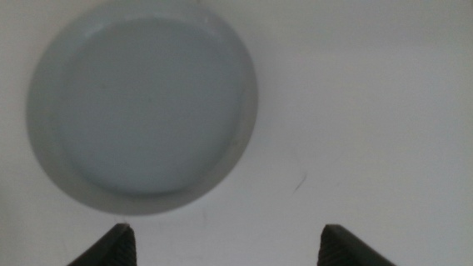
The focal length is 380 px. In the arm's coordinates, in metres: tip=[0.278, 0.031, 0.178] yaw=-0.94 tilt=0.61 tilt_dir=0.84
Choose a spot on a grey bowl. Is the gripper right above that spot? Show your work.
Grey bowl: at (142, 105)
Spot straight below the gripper: (248, 246)
Gap right in the picture ≈ -0.088 m
Gap up in the picture ≈ 0.115 m
Picture right, in the arm's axes = (cos(yaw), sin(yaw)) = (cos(-0.94), sin(-0.94)) = (0.590, -0.808)
Picture up, in the arm's axes = (-sin(yaw), cos(yaw)) = (0.808, 0.590)
Move = gap right × picture right + gap up × picture up = -0.088 × (0.590, -0.808) + 0.115 × (0.808, 0.590) = (0.041, 0.139) m
New position = tip + move = (0.278, 0.031) + (0.041, 0.139) = (0.319, 0.170) m
Length of the move = √(0.041² + 0.139²) = 0.145 m
Lined up (within 0.02 m)? 0.145 ≥ 0.02, so no
